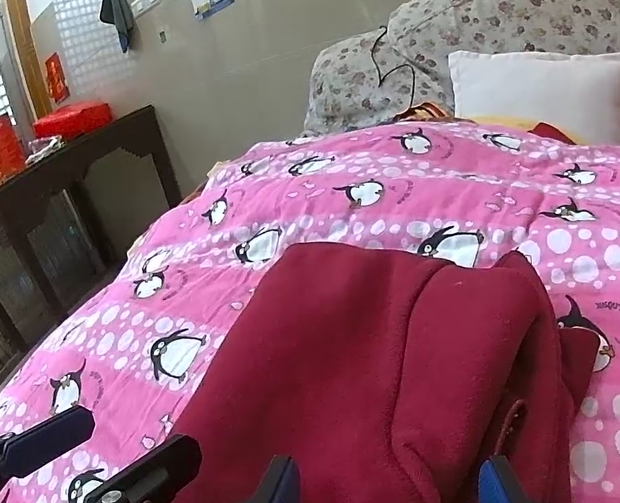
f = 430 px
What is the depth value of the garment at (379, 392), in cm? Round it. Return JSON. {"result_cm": 18}
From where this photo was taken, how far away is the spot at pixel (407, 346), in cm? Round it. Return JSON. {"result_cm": 19}
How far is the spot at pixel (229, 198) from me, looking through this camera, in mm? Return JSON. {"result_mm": 497}
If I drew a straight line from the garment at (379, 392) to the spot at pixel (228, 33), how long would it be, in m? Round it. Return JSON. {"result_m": 1.60}
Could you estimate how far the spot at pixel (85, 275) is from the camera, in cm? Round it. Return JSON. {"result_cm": 233}
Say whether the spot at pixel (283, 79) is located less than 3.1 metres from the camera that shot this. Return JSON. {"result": true}
